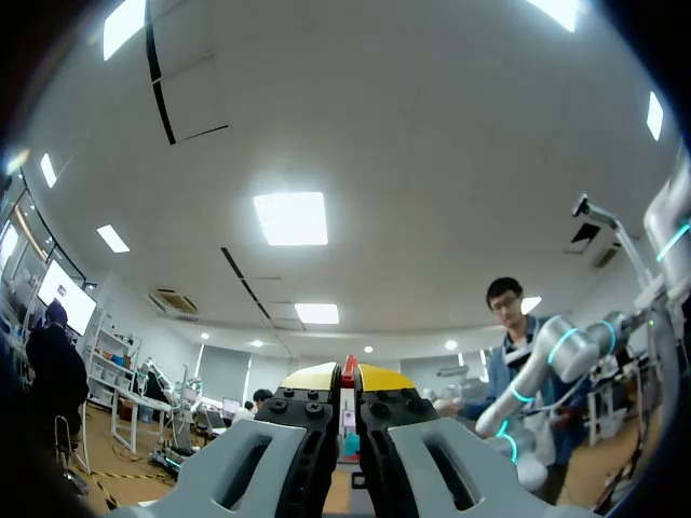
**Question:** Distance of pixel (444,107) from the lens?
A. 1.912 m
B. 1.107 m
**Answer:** B.

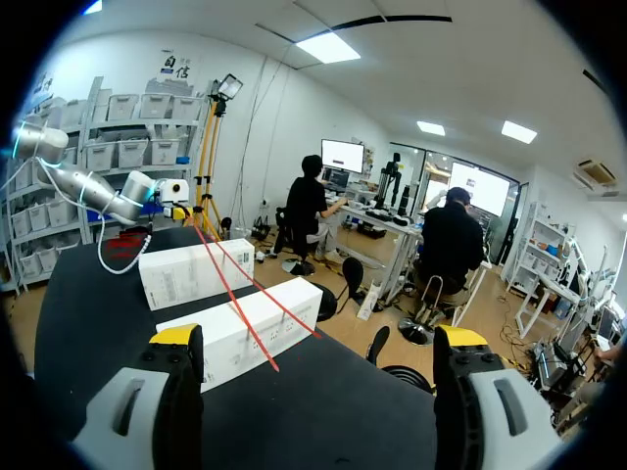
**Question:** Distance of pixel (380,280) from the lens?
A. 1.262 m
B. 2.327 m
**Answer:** B.

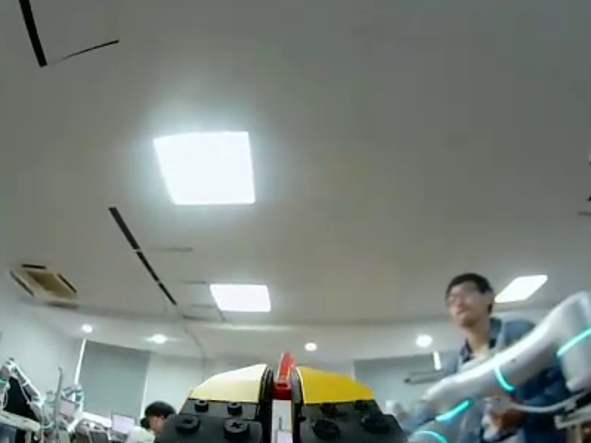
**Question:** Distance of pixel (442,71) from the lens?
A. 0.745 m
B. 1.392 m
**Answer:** B.

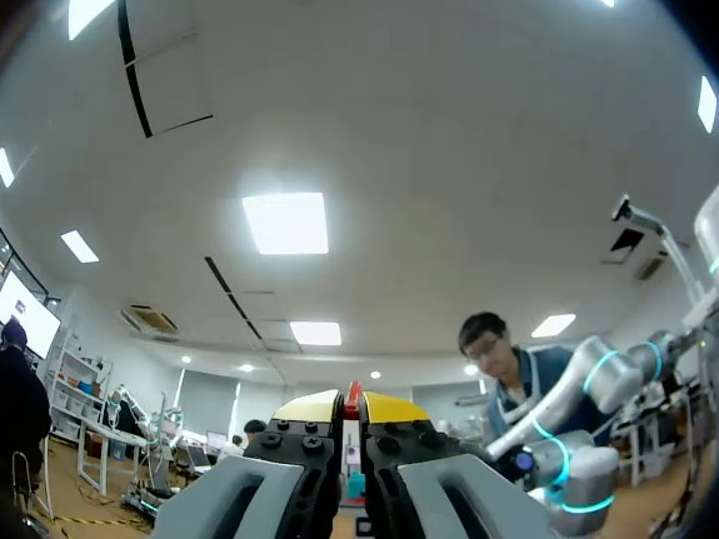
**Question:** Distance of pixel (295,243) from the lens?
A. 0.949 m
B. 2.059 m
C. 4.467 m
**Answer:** B.

